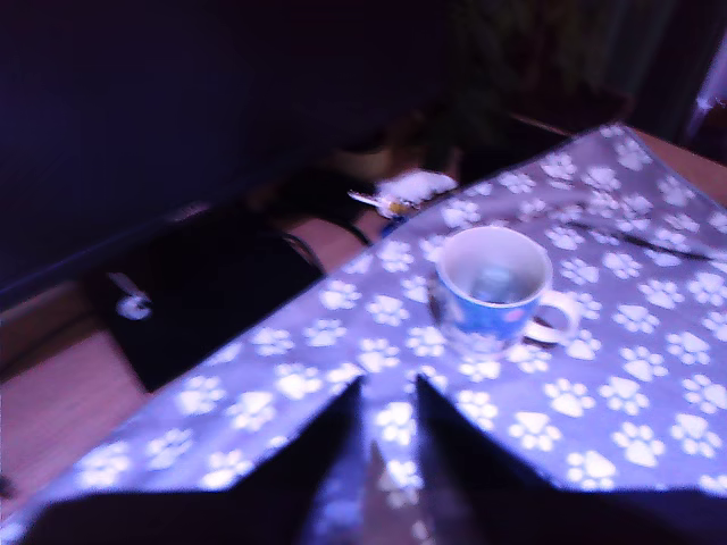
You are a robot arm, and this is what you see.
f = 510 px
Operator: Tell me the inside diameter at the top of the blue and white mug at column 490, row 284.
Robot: 0.078 meters
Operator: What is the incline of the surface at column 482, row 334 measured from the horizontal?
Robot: 87 deg
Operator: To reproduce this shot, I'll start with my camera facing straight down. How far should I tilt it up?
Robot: 41 deg
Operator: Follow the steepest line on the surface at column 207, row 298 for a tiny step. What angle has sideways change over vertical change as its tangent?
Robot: 89 deg
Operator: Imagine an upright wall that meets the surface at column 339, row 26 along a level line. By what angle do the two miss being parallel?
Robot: 1 deg
